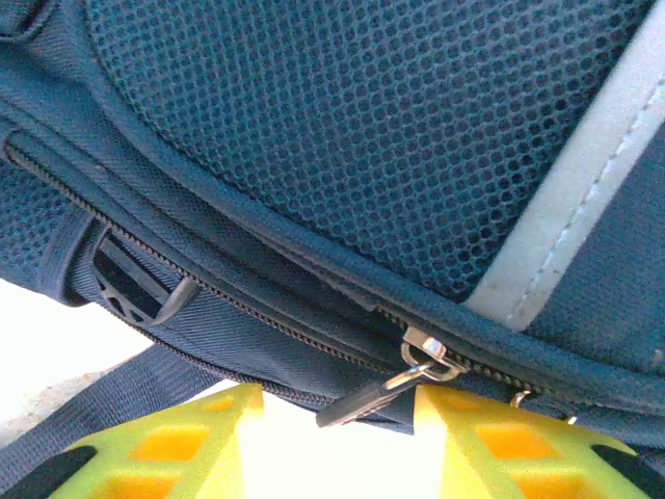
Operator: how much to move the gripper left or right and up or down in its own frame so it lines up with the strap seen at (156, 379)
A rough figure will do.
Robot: The sideways and vertical offset from the gripper's axis to the strap seen at (156, 379) is 7 centimeters left and 4 centimeters down.
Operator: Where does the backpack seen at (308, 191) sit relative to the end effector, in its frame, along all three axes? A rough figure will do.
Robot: 1 centimeter left, 5 centimeters up and 1 centimeter forward in the hand's frame.
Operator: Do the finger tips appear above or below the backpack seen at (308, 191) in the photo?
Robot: The finger tips appear below the backpack seen at (308, 191) in the photo.
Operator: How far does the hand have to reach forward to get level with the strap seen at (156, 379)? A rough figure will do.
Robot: Estimated 5 centimeters.
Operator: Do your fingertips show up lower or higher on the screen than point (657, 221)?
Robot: The fingertips are lower in the picture.
